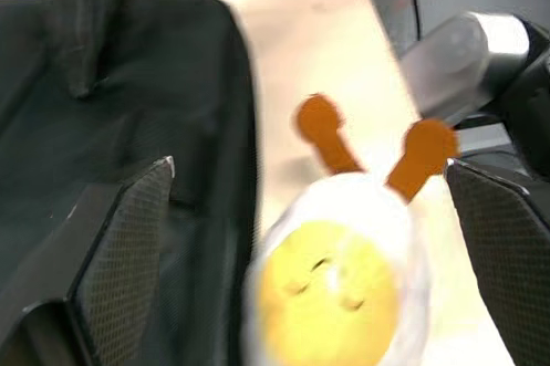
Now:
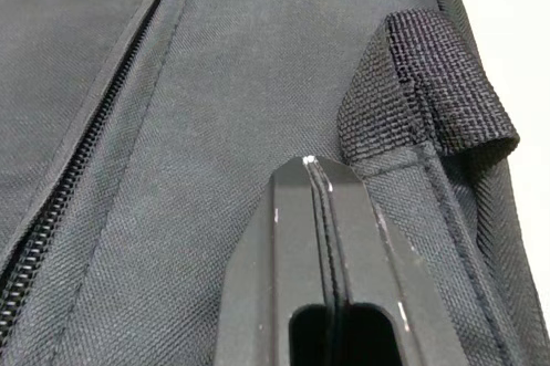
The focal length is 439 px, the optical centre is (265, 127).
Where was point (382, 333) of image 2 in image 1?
on the gripper
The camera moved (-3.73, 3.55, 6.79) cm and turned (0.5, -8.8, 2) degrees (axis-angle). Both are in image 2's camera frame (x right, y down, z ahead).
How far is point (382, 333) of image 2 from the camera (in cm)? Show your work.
In image 1: it moves with the camera, so can't triangulate
Depth ~ 5.8 cm
